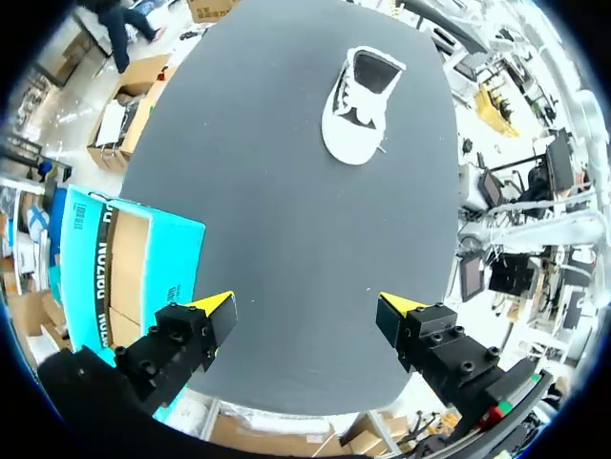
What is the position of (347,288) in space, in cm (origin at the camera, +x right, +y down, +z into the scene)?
(6.4, 10.4, 31.2)

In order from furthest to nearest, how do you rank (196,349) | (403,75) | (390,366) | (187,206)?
(403,75) → (390,366) → (187,206) → (196,349)

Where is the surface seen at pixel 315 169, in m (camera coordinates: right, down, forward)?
(0.013, -0.087, 0.313)

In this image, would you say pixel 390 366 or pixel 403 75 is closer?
pixel 390 366

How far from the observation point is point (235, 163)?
299mm

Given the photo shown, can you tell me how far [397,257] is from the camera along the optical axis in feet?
1.06

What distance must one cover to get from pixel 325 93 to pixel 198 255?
0.36 meters

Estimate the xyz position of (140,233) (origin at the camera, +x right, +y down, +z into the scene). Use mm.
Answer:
(-297, 17, 270)

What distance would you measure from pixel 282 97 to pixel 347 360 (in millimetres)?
496

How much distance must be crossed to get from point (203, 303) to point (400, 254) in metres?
0.32

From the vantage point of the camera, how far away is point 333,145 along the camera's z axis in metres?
0.30

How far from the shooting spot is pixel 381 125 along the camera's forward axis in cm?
27.5

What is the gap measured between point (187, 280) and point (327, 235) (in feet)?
0.75

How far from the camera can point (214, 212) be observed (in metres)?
0.29

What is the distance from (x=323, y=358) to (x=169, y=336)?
323mm

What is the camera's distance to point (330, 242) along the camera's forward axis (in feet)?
1.02

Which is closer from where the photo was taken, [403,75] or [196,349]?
[196,349]

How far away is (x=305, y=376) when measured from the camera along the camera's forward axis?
296mm

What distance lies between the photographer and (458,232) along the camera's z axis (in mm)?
1016

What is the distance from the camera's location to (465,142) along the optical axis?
1236 mm

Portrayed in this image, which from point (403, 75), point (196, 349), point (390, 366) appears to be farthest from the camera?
point (403, 75)

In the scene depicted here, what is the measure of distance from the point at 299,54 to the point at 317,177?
291mm

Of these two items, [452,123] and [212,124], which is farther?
[452,123]
